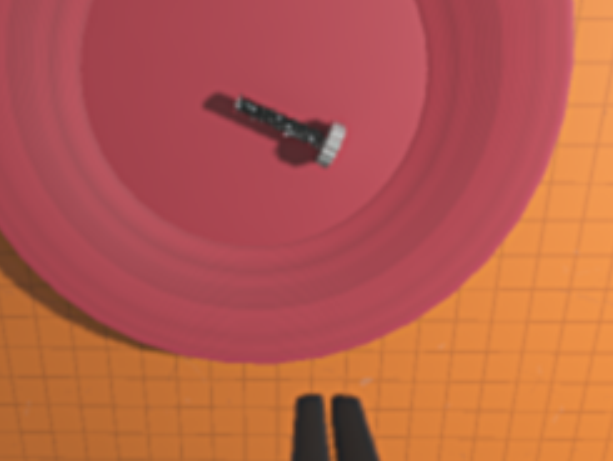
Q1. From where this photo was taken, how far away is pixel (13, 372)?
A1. 36.7 cm.

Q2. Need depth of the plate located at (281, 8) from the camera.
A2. 31.0 cm.

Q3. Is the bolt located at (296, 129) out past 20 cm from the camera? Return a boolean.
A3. True

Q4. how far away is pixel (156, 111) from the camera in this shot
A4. 32.2 cm.

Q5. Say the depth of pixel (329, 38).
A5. 31.5 cm.

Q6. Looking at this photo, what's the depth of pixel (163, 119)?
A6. 32.3 cm.

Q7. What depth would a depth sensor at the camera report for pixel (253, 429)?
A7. 38.3 cm.

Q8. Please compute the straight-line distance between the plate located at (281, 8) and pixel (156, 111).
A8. 6.5 cm.

